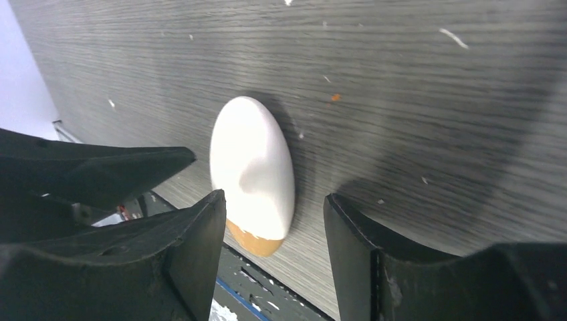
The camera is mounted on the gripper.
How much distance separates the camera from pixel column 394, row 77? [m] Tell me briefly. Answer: Along the camera's viewing axis, pixel column 394, row 77 is 0.104 meters out.
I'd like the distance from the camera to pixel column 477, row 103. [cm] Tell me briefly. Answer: Pixel column 477, row 103 has a depth from the camera of 9.0 centimeters.
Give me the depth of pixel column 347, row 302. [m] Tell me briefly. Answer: From the lens, pixel column 347, row 302 is about 0.100 meters away.
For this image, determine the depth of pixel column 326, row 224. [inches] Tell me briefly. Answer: Looking through the camera, pixel column 326, row 224 is about 5.5 inches away.
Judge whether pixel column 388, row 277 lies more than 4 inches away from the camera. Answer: Nope.
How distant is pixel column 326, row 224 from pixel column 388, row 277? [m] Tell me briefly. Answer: From pixel column 388, row 277 to pixel column 326, row 224 it is 0.076 meters.
